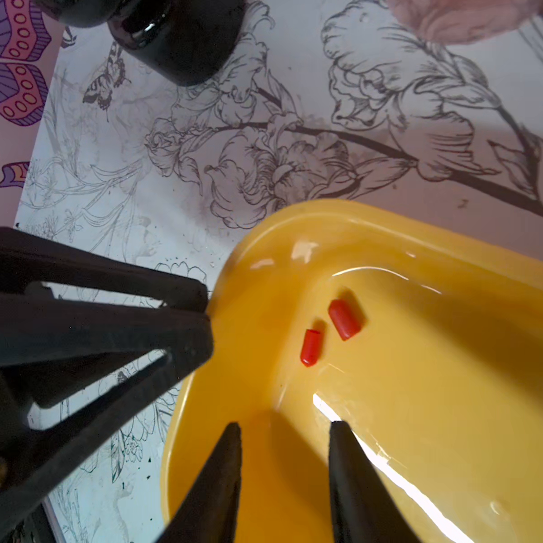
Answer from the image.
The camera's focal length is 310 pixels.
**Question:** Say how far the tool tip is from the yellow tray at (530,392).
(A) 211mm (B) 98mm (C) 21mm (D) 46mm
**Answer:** B

